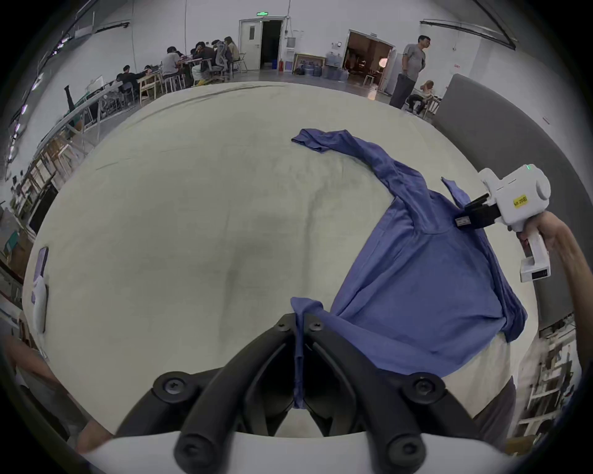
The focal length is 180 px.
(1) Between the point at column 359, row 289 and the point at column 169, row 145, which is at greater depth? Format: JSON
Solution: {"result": "point at column 169, row 145"}
